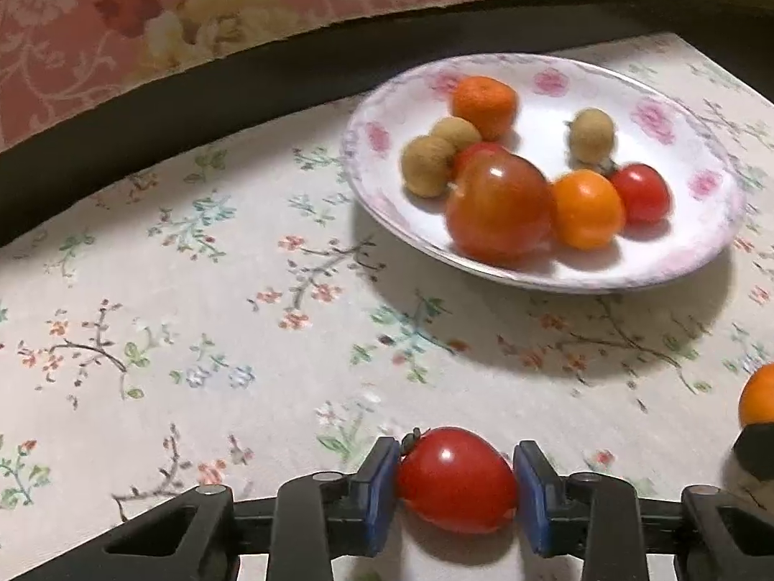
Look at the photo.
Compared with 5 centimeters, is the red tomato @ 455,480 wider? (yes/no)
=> No.
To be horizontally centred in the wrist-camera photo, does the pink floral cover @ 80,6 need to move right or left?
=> Right.
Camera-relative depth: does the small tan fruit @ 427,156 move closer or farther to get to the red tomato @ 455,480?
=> Closer.
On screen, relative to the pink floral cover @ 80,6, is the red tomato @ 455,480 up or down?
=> Down.
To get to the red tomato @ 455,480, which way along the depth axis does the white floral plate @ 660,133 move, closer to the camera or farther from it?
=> Closer.
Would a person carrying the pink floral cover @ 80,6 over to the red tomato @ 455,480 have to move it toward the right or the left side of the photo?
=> Right.
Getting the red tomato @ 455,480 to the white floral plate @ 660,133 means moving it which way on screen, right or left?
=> Right.
